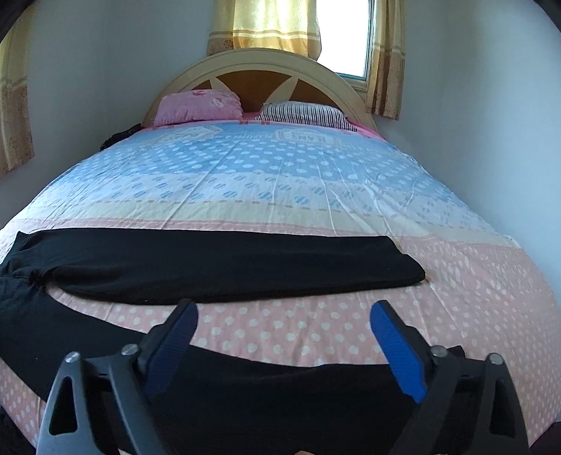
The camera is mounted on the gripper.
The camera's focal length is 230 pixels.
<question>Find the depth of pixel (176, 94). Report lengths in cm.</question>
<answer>125.4</answer>
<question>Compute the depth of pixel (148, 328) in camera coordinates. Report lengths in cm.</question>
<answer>20.5</answer>
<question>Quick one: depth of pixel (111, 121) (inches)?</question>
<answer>63.4</answer>
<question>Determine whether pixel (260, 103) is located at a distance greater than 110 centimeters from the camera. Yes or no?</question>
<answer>Yes</answer>
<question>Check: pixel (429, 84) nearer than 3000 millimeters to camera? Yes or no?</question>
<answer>Yes</answer>
